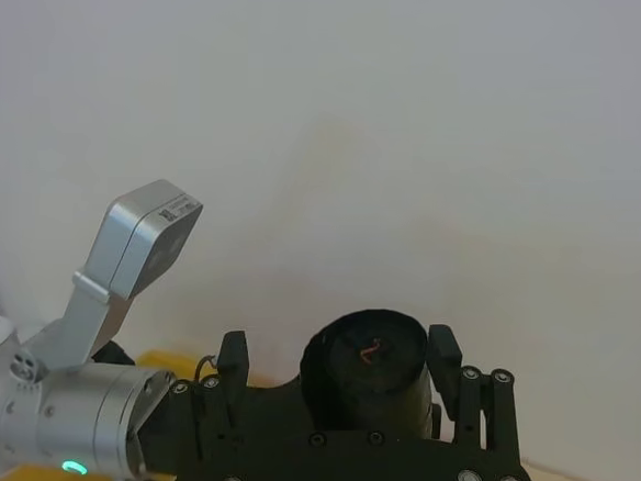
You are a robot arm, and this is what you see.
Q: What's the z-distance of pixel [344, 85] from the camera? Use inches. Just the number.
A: 13.0
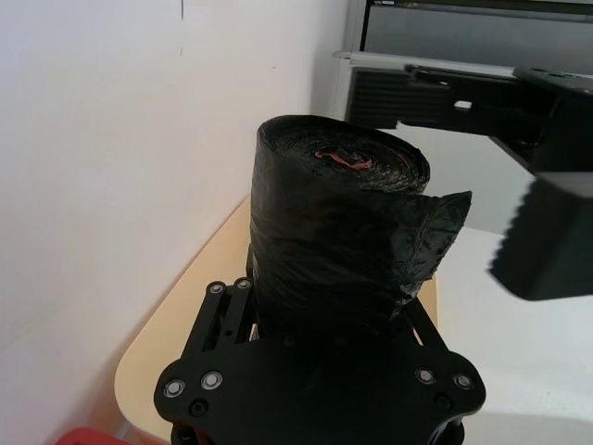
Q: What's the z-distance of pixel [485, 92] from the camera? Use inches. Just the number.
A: 4.5
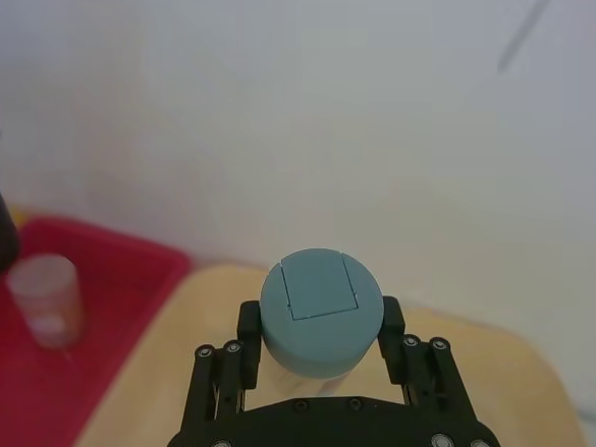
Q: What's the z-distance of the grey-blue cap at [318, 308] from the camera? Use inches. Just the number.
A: 6.3
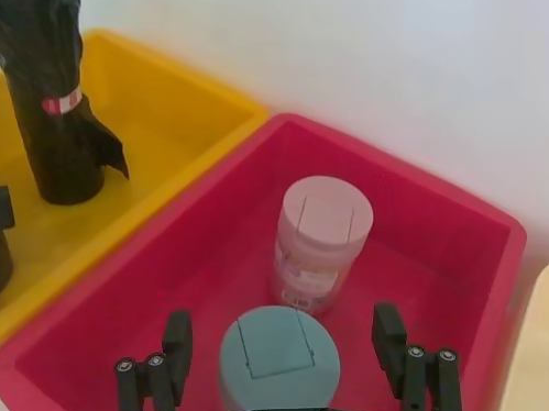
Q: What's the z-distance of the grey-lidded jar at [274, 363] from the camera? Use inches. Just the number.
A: 6.8
